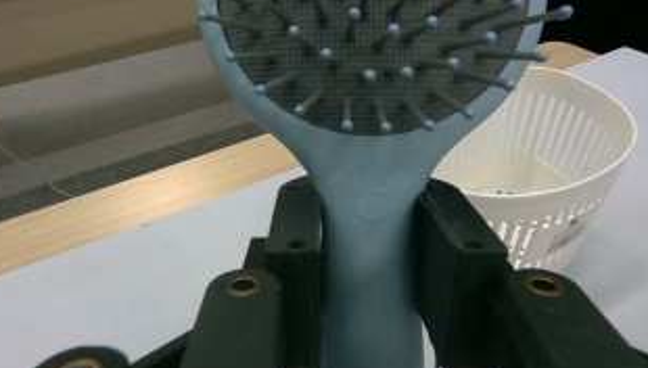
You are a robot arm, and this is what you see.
| basket in frame | Yes |
